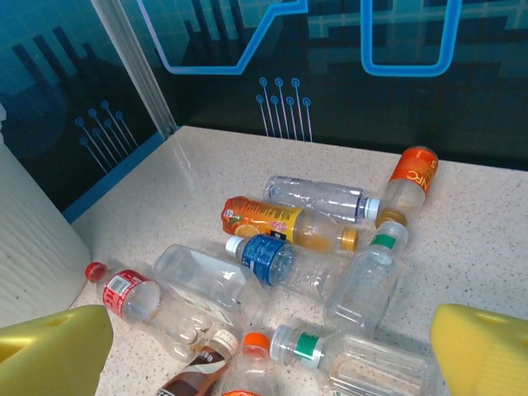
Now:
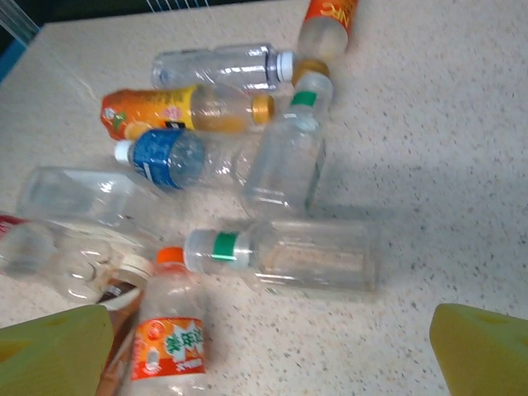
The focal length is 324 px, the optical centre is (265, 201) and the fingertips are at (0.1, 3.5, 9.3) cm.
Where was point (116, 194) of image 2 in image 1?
[234, 282]
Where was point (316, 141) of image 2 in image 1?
[390, 276]
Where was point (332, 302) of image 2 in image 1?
out of view
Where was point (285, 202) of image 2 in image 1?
[361, 323]
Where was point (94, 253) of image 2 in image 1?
[198, 321]
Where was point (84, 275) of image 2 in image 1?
[189, 338]
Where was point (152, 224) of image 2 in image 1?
[248, 311]
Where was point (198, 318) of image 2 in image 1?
out of view
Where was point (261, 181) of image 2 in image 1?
[342, 299]
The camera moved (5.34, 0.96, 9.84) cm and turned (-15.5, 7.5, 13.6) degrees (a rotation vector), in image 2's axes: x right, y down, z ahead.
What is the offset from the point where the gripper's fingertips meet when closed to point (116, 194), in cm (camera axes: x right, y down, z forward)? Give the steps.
Match in image 1: (234, 282)
Lens distortion: small
Corrected for the turn = (234, 282) rotated by (15.5, -7.5, -13.6) degrees = (202, 204)
Disparity in x = 202 − 116 = 86 px
Pixels from centre = 202 − 265 = -63 px
Depth = (focal length × move right − pixels from centre × move ahead) / disparity = (324 × 5.34 − (-63) × 9.84) / 86 = (1730.16 − (-619.92)) / 86 = 2350.08 / 86 = 27.3 cm
Right of the camera = (x − centre x) × depth / focal length = (116 − 265) × 27.3 / 324 = -12.6 cm
Down from the camera = (y − centre y) × depth / focal length = (194 − 201) × 27.3 / 324 = -0.6 cm
Offset = (right, down, depth) − fingertips = (-12.6, -0.6, 27.3) − (0.1, 3.5, 9.3) = (-12.7, -4.1, 18.0) cm
If I closed now, would that point be between the fingertips? no
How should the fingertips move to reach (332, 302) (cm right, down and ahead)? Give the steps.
Match in image 1: out of view, so can't triangulate
Depth by eye ≈ 27.3 cm
Right of the camera = (x − centre x) × depth / focal length = (332 − 265) × 27.3 / 324 = 5.6 cm
Down from the camera = (y − centre y) × depth / focal length = (302 − 201) × 27.3 / 324 = 8.5 cm
Offset = (right, down, depth) − fingertips = (5.6, 8.5, 27.3) − (0.1, 3.5, 9.3) = (5.5, 5.0, 18.0) cm
If I closed now, would that point be between the fingertips? no
